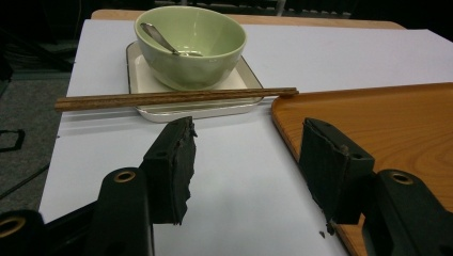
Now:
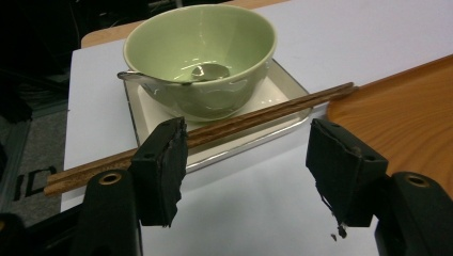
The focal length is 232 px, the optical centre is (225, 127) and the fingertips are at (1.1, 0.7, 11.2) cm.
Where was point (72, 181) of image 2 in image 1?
[76, 104]
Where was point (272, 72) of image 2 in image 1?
[240, 65]
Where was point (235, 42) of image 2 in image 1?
[218, 41]
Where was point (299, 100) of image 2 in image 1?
[254, 90]
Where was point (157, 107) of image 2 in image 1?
[148, 74]
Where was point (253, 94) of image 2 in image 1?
[222, 78]
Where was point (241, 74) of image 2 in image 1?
[216, 56]
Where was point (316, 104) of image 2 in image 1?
[266, 95]
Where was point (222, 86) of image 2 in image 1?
[201, 64]
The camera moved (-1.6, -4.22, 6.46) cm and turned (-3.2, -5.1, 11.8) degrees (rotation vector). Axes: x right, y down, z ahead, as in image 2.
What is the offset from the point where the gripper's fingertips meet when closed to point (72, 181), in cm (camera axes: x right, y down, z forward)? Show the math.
In image 1: (76, 104)
Lens distortion: small
With the camera's turn undone = (76, 104) rotated by (3.2, 5.1, -11.8) degrees = (100, 120)
Parallax in y = 120 - 181 = -61 px
Pixels from centre = 120 - 127 = -7 px
Depth = (focal length * move down - pixels from centre * move ahead) / parallax = (232 * (-4.22) - (-7) * 6.46) / (-61) = (-979.04 - (-45.22)) / (-61) = -933.82 / (-61) = 15.3 cm
Right of the camera = (x - centre x) * depth / focal length = (72 - 225) * 15.3 / 232 = -10.1 cm
Down from the camera = (y - centre y) * depth / focal length = (181 - 127) * 15.3 / 232 = 3.6 cm
Offset = (right, down, depth) - fingertips = (-10.1, 3.6, 15.3) - (1.1, 0.7, 11.2) = (-11.2, 2.9, 4.1) cm
Would closing now pinch that exact spot? no
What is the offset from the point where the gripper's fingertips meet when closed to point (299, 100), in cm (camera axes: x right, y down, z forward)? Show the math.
In image 1: (254, 90)
Lens distortion: small
With the camera's turn undone = (254, 90) rotated by (3.2, 5.1, -11.8) degrees = (266, 69)
Parallax in x = 266 - 299 = -33 px
Pixels from centre = 266 - 225 = 41 px
Depth = (focal length * move right - pixels from centre * move ahead) / parallax = (232 * (-1.6) - 41 * 6.46) / (-33) = (-371.2 - 264.86) / (-33) = -636.06 / (-33) = 19.3 cm
Right of the camera = (x - centre x) * depth / focal length = (299 - 225) * 19.3 / 232 = 6.2 cm
Down from the camera = (y - centre y) * depth / focal length = (100 - 127) * 19.3 / 232 = -2.2 cm
Offset = (right, down, depth) - fingertips = (6.2, -2.2, 19.3) - (1.1, 0.7, 11.2) = (5.1, -2.9, 8.1) cm
Would closing now pinch that exact spot? no
